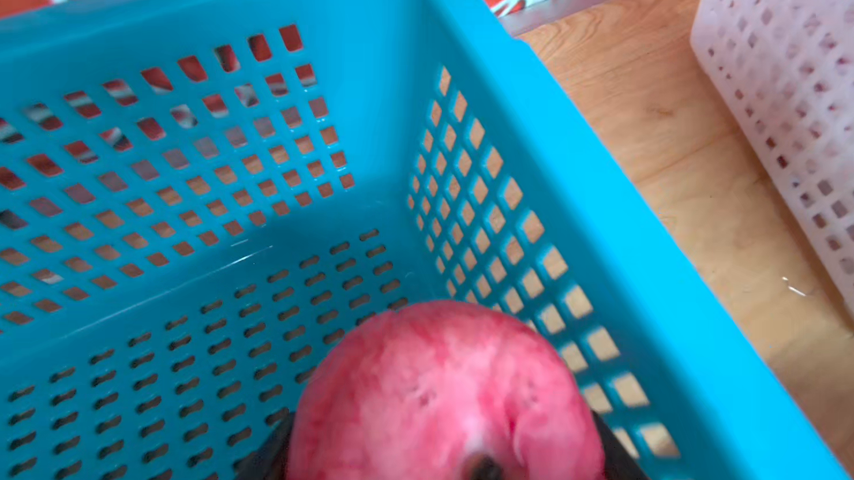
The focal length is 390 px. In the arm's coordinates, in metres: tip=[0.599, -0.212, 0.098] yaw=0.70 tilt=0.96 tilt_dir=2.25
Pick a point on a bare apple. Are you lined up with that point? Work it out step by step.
Bare apple: at (447, 415)
Where the gripper would land if it went straight down: (444, 431)
Error right in the image ≈ 0.000 m
Error up in the image ≈ 0.001 m
Image right, in the arm's axes = (cos(yaw), sin(yaw)) = (cos(0.70), sin(0.70)) = (0.765, 0.644)
Image up, in the arm's axes = (-sin(yaw), cos(yaw)) = (-0.644, 0.765)
Move = error right * image right + error up * image up = 0.000 * (0.765, 0.644) + 0.001 * (-0.644, 0.765) = (-0.001, 0.001) m
Target = tip + move = (0.599, -0.212) + (-0.001, 0.001) = (0.598, -0.211) m
Distance to move = sqrt((-0.001)^2 + 0.001^2) = 0.001 m
Lined up (within 0.02 m)? 0.001 < 0.02, so yes
